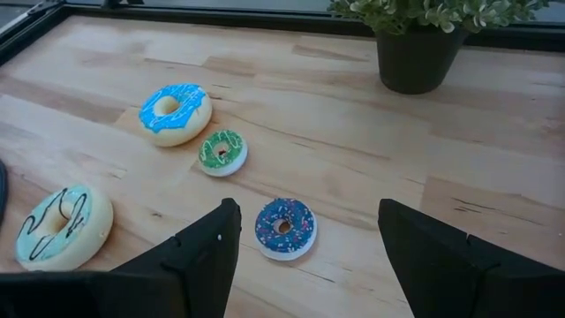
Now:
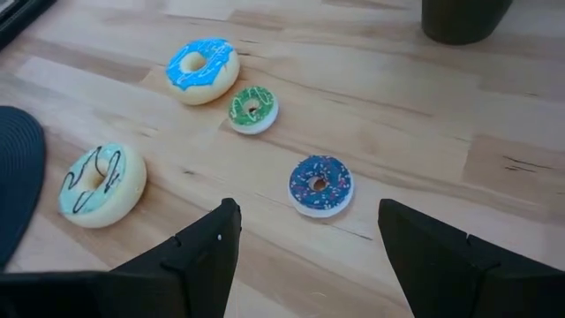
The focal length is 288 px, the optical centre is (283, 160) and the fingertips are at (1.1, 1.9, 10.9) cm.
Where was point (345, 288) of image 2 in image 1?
out of view
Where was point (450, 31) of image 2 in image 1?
[405, 82]
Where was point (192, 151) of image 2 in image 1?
[161, 193]
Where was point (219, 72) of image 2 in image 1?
[191, 116]
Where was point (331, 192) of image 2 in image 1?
[294, 235]
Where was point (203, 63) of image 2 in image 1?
[176, 106]
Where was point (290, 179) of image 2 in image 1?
[256, 222]
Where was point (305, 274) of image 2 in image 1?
out of view
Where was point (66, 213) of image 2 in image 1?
[22, 260]
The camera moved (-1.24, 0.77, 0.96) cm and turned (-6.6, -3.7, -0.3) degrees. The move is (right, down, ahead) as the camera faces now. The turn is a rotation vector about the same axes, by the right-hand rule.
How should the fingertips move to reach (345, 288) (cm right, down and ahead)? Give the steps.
Same point in image 1: out of view, so can't triangulate
Estimated depth ~ 18.9 cm
Right of the camera = (x - centre x) * depth / focal length = (345 - 283) * 18.9 / 288 = 4.1 cm
Down from the camera = (y - centre y) * depth / focal length = (288 - 160) * 18.9 / 288 = 8.4 cm
Offset = (right, down, depth) - fingertips = (4.1, 8.4, 18.9) - (1.1, 1.9, 10.9) = (3.0, 6.5, 8.0) cm
Between the fingers? no
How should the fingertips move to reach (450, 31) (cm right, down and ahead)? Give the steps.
Same point in image 1: (405, 82)
Lens distortion: small, but the point shifts too little to triangulate reliably
Estimated depth ~ 25.7 cm
Right of the camera ~ 15.2 cm
Down from the camera ~ -11.7 cm
Offset = (right, down, depth) - fingertips = (15.2, -11.7, 25.7) - (1.1, 1.9, 10.9) = (14.1, -13.6, 14.8) cm
Between the fingers? no
